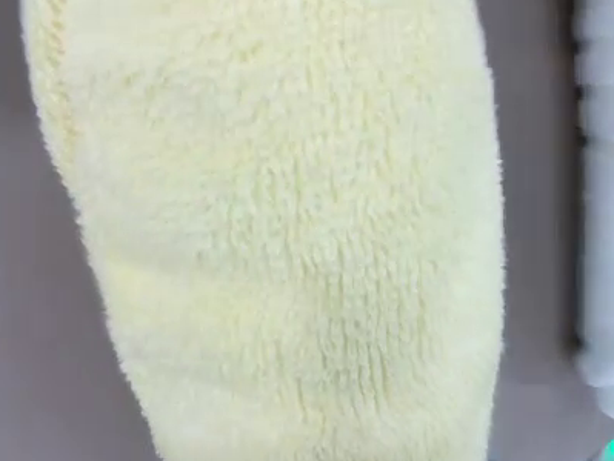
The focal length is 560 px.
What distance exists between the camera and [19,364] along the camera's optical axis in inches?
6.03

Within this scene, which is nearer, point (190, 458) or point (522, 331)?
point (190, 458)

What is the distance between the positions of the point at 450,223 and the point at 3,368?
0.467ft

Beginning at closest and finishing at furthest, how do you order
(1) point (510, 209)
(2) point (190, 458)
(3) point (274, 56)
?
(3) point (274, 56), (2) point (190, 458), (1) point (510, 209)

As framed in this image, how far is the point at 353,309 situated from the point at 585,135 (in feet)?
0.63

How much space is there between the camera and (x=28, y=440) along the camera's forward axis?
158 millimetres

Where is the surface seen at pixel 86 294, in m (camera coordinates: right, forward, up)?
(-0.067, 0.159, -0.018)

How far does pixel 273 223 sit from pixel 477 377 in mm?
43

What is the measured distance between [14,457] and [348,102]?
16.2 centimetres

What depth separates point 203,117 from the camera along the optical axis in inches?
2.79

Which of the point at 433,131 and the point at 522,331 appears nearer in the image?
the point at 433,131

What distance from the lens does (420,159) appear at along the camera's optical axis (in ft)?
0.24

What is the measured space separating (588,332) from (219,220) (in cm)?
20.8

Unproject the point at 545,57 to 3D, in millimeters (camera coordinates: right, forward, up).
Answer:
(97, 209, 73)

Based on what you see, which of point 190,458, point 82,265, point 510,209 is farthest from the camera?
point 510,209

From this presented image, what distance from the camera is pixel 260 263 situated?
0.248ft

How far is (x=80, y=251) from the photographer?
0.16m

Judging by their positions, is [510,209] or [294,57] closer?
[294,57]

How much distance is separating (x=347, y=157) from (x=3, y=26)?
0.394 feet

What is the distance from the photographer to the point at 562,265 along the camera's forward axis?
23.6 centimetres

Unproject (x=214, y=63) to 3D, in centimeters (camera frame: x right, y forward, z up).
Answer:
(-1.2, 6.9, 2.1)

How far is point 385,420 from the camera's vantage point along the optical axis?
80 mm

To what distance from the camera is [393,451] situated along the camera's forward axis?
82 millimetres
